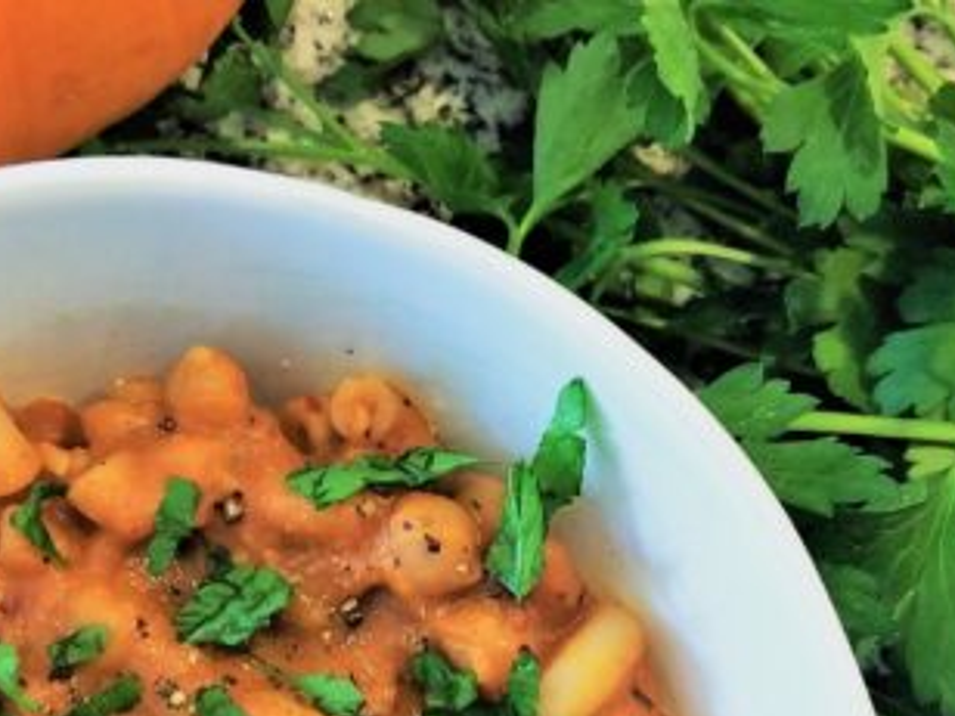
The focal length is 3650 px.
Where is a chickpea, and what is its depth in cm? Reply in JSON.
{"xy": [429, 547], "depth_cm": 44.2}
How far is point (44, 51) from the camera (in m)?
0.469
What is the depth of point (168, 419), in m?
0.459
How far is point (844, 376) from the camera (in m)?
0.473
